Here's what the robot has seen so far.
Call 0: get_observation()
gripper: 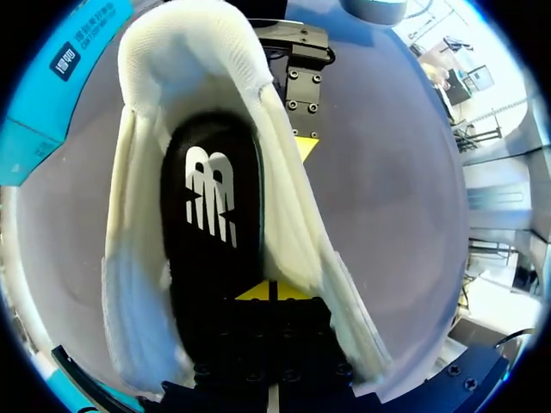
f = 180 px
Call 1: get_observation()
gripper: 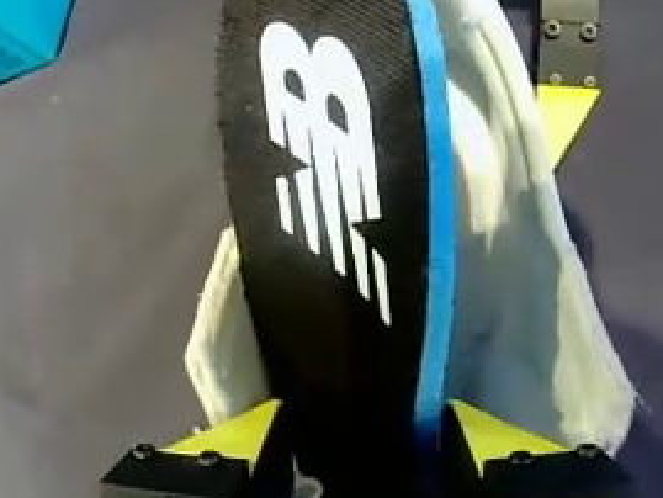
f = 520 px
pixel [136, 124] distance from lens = 9.9in
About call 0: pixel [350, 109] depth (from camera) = 6.1in
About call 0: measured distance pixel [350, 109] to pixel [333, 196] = 3.8in
